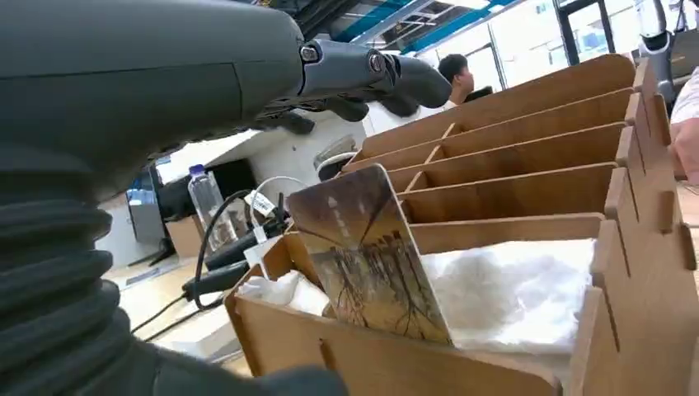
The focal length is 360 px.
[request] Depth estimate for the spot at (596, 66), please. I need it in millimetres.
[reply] 176
